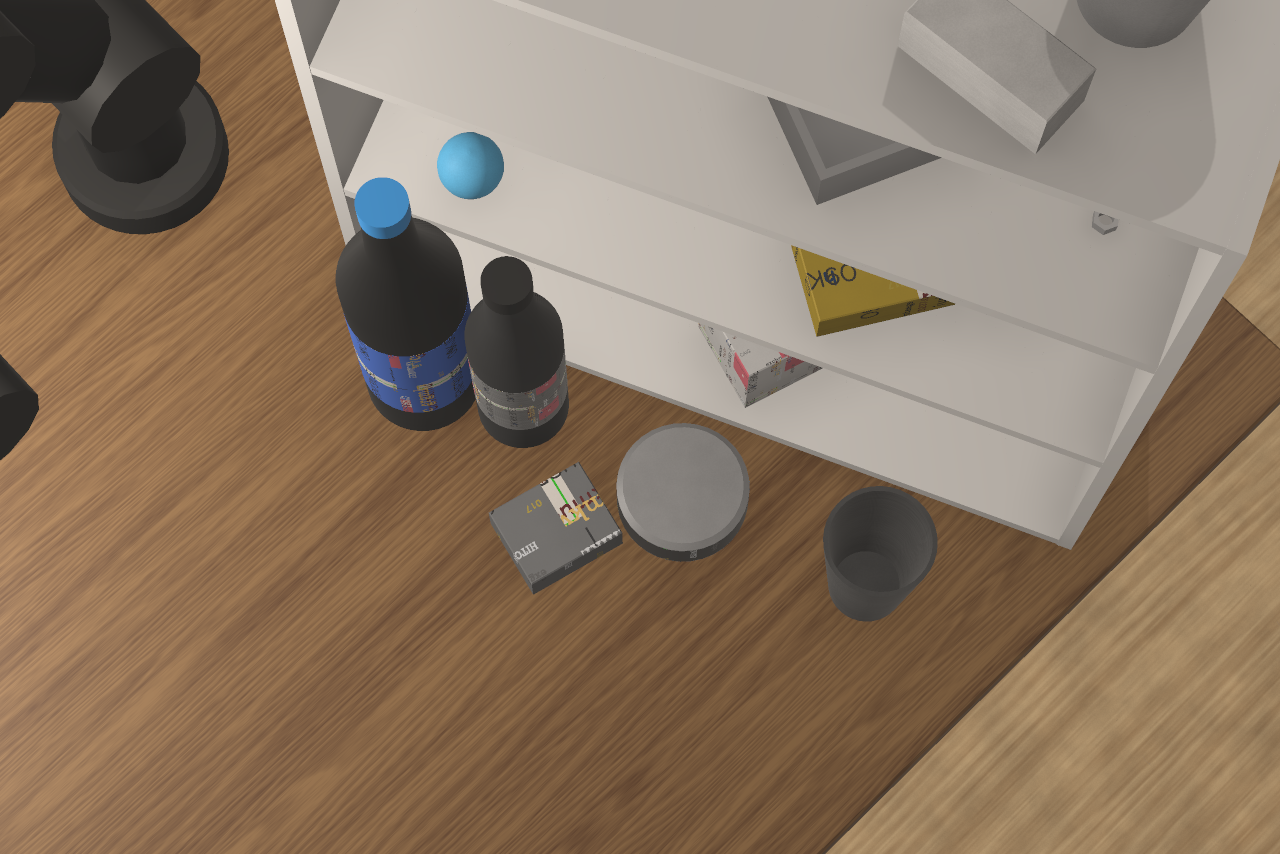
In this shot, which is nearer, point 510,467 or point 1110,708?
point 510,467

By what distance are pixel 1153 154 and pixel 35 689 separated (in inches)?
32.53

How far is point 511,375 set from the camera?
1609 mm

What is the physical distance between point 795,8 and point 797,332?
0.347 m

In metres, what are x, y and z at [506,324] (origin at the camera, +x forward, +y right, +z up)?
(1.560, -0.078, 0.060)

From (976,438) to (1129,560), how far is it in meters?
0.989

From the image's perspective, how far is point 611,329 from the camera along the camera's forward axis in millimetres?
1759

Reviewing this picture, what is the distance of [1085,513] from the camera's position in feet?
5.400

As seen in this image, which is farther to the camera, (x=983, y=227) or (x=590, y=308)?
(x=590, y=308)

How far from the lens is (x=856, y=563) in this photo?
5.634 feet

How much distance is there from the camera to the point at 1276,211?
2.792m

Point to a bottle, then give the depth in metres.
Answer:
(516, 357), 1.595 metres

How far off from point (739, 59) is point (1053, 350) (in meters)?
0.397

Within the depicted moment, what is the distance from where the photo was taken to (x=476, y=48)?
1443 millimetres

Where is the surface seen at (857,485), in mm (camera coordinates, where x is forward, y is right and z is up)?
(1737, 141, -38)

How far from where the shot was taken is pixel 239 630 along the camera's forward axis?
1.708 meters

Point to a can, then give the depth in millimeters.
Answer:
(682, 492), 1699 millimeters

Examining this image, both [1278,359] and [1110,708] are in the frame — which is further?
[1110,708]

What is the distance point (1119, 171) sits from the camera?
123.6 centimetres
